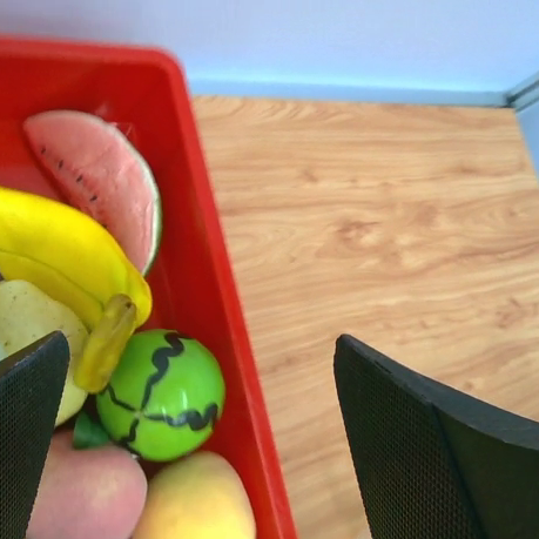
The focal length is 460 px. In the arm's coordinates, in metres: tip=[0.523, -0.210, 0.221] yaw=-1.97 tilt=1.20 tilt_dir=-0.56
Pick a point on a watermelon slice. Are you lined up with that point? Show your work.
Watermelon slice: at (103, 176)
Spot straight below the gripper: (112, 384)
Error right in the image: about -0.011 m
Error up in the image: about 0.152 m
Image right, in the arm's axes = (cos(yaw), sin(yaw)) = (cos(-1.97), sin(-1.97)) = (-0.389, -0.921)
Image up, in the arm's axes = (-sin(yaw), cos(yaw)) = (0.921, -0.389)
Move = error right * image right + error up * image up = -0.011 * (-0.389, -0.921) + 0.152 * (0.921, -0.389) = (0.144, -0.049) m
Goal = tip + move = (0.523, -0.210) + (0.144, -0.049) = (0.667, -0.259) m
Distance to move = sqrt(0.144^2 + (-0.049)^2) = 0.152 m
Lined up (within 0.02 m)? 0.152 >= 0.02, so no
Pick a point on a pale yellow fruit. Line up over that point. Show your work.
Pale yellow fruit: at (197, 519)
Spot straight below the gripper: (112, 384)
Error right in the image: about 0.054 m
Error up in the image: about -0.075 m
Image right, in the arm's axes = (cos(yaw), sin(yaw)) = (cos(-1.97), sin(-1.97)) = (-0.389, -0.921)
Image up, in the arm's axes = (-sin(yaw), cos(yaw)) = (0.921, -0.389)
Move = error right * image right + error up * image up = 0.054 * (-0.389, -0.921) + (-0.075) * (0.921, -0.389) = (-0.090, -0.021) m
Goal = tip + move = (0.523, -0.210) + (-0.090, -0.021) = (0.433, -0.231) m
Distance to move = sqrt((-0.090)^2 + (-0.021)^2) = 0.092 m
Lined up before the move (within 0.02 m)? 0.092 >= 0.02, so no
